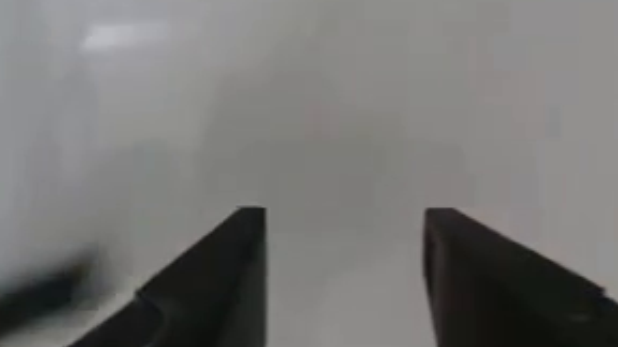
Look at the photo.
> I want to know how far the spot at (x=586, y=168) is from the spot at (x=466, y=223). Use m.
Approx. 0.106 m.
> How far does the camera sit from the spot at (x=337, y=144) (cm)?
Approx. 18.8 cm.
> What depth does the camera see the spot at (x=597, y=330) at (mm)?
Approx. 69 mm.
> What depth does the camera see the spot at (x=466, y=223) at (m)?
Approx. 0.100 m.
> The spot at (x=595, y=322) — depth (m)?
Approx. 0.070 m.
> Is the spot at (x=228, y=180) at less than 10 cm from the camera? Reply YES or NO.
NO.
